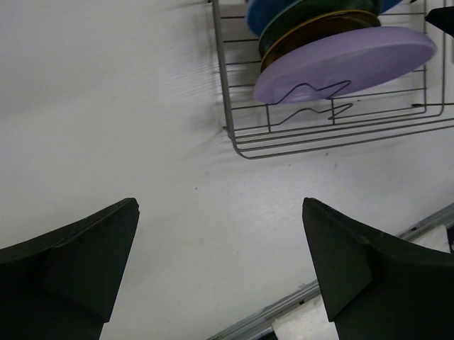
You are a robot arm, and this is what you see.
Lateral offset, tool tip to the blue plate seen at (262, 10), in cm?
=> right: 4.5
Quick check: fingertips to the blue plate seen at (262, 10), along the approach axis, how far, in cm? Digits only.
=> 25.5
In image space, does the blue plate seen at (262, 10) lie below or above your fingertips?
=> above
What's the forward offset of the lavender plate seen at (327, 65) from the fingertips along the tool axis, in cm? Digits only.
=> 17.6
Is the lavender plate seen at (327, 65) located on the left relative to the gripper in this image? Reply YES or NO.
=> NO
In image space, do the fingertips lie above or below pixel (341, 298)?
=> above
